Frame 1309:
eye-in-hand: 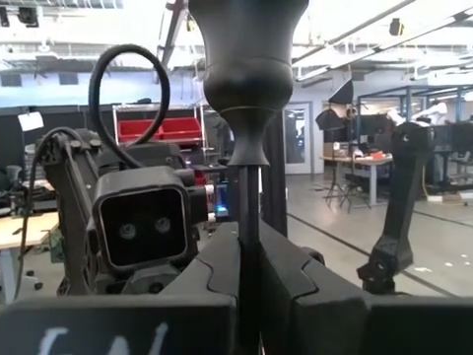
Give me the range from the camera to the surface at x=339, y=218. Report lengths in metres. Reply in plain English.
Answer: About 4.42m from the camera.
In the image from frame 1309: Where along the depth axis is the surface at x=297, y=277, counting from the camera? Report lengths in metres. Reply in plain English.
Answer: That's 0.07m.
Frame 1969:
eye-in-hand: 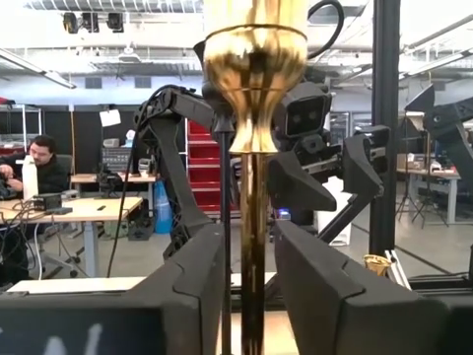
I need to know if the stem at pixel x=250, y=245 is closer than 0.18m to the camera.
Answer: yes
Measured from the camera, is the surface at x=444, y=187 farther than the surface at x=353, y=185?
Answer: yes
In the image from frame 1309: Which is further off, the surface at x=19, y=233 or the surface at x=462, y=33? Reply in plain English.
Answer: I think the surface at x=462, y=33.
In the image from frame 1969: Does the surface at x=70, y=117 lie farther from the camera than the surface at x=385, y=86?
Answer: yes
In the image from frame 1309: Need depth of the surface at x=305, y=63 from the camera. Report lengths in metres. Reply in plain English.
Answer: That's 5.16m.
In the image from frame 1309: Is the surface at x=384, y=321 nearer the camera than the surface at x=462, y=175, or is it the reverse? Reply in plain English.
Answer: Closer: the surface at x=384, y=321
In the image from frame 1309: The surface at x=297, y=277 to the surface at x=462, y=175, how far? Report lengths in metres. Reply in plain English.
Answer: About 6.11m.
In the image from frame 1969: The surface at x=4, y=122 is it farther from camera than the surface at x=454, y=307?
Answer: yes
